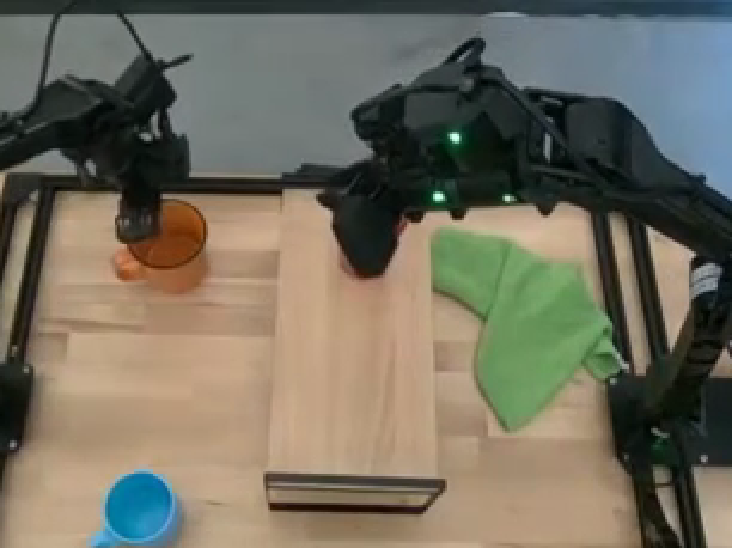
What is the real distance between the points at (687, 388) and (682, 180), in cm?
37.8
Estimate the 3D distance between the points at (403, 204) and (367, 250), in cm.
6.3
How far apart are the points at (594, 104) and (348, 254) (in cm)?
21.9
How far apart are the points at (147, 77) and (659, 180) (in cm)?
58.7
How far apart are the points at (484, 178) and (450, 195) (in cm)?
3.5
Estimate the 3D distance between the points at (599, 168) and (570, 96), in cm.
6.8
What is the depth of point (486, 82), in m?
0.525
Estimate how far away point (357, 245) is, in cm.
61.8
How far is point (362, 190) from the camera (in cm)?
66.1
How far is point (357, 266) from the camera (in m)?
0.639
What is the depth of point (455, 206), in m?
0.631
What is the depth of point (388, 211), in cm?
64.7
